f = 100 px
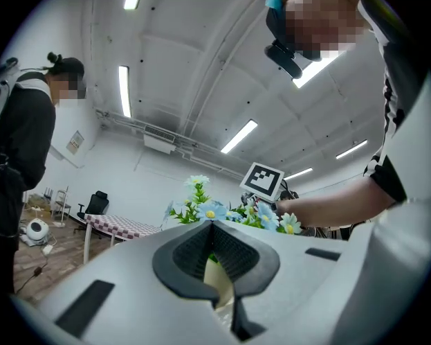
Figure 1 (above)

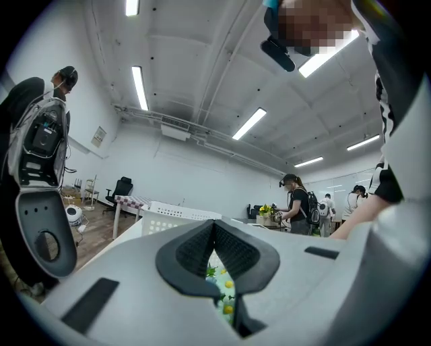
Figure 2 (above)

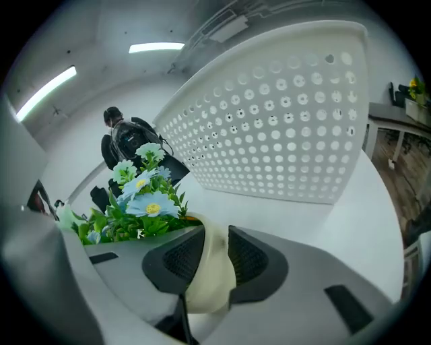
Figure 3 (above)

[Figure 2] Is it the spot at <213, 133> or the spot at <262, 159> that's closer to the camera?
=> spot at <213, 133>
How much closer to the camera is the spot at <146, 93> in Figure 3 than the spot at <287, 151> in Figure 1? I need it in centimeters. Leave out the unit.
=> 151
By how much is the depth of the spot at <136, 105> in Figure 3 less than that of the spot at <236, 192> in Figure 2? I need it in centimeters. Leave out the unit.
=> 182
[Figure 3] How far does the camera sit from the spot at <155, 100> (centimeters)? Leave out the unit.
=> 230
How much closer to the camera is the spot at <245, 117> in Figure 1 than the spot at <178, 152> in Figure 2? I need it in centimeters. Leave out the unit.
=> 78
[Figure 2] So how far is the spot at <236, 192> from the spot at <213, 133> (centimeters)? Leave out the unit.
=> 231
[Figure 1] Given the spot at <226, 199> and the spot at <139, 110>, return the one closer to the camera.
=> spot at <139, 110>
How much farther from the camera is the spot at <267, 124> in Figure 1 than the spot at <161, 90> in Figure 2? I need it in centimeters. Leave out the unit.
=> 64
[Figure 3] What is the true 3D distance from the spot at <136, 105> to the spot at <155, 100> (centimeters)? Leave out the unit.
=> 55
